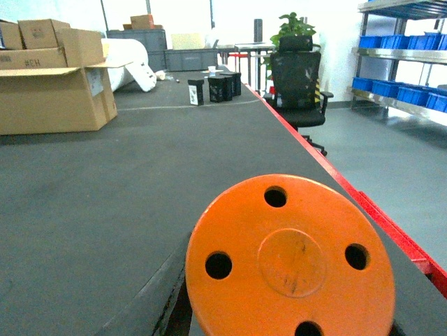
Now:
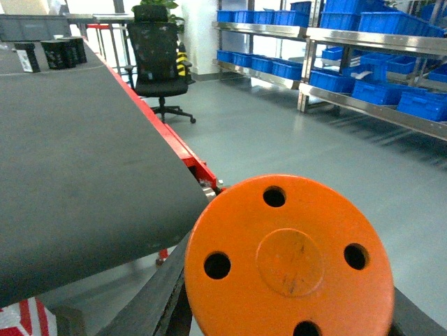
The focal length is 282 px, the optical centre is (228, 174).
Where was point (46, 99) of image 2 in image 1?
[217, 137]
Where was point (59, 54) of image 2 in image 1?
[221, 88]
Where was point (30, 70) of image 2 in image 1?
[196, 103]
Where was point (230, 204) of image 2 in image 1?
moved
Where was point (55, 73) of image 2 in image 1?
[217, 107]
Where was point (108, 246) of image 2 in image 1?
out of view
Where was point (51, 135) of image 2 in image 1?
hidden
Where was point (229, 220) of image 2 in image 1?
moved
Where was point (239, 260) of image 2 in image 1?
moved
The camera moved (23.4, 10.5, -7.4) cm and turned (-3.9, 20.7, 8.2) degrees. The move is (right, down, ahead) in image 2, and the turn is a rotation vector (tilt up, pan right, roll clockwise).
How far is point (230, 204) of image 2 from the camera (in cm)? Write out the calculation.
In image 1: it moved, so can't triangulate
Estimated depth ≈ 6.8 cm
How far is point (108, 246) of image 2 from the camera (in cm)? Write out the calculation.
In image 1: out of view, so can't triangulate
Estimated depth ≈ 42.6 cm
